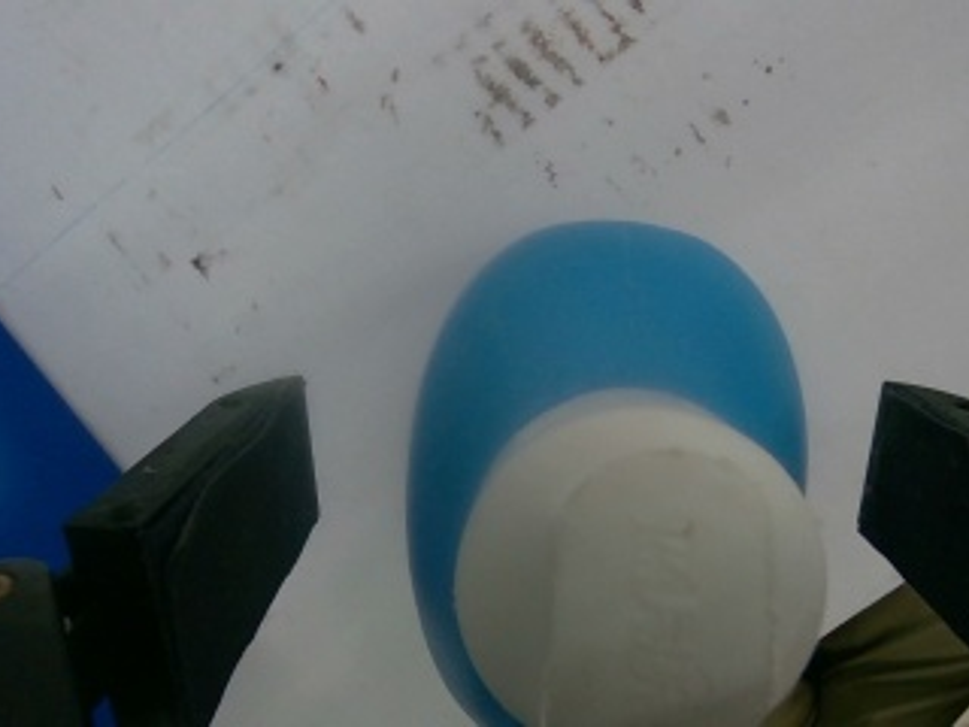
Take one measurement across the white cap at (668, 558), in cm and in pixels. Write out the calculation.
Physical size: about 3.1 cm
Edges: (458, 558), (822, 558)
Size in pixels = 822 - 458 = 364 px
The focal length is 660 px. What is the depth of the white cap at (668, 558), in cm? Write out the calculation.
Distance = focal length * physical size / size in pixels = 660 * 3.1 / 364 = 5.6 cm
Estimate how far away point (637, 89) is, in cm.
23.1
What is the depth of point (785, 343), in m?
0.240
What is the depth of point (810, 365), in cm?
24.3
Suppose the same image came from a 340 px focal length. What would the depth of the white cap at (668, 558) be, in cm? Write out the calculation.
Distance = focal length * physical size / size in pixels = 340 * 3.1 / 364 = 2.9 cm
